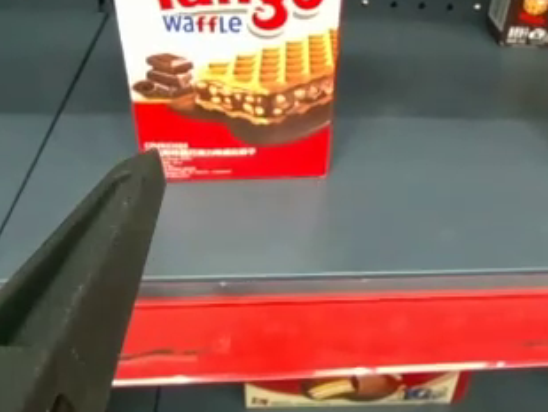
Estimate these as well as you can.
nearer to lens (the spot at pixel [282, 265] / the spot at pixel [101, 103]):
the spot at pixel [282, 265]
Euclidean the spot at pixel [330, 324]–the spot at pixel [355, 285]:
2.1 cm
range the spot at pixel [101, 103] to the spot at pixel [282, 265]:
18.1 cm
